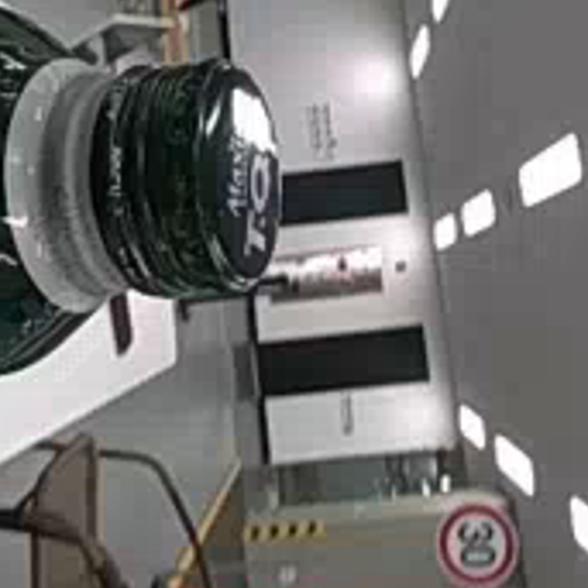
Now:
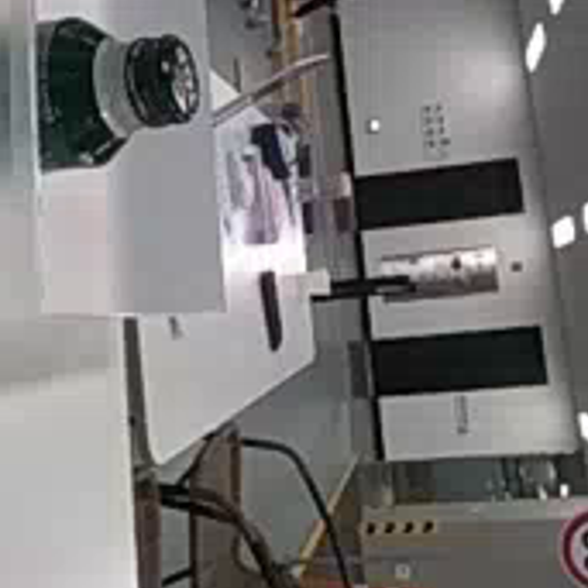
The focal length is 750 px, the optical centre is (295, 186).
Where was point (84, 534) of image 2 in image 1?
out of view
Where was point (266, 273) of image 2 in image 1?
hidden
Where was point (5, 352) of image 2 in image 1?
out of view
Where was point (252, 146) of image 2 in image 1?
hidden
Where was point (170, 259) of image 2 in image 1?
out of view
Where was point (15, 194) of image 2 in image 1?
out of view
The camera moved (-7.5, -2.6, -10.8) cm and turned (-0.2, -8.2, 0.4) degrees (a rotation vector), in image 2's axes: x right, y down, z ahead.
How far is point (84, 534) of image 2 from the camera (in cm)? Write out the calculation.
In image 1: out of view, so can't triangulate
Depth ≈ 46.8 cm
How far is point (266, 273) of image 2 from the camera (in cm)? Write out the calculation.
In image 1: hidden, so can't triangulate
Depth ≈ 153.4 cm
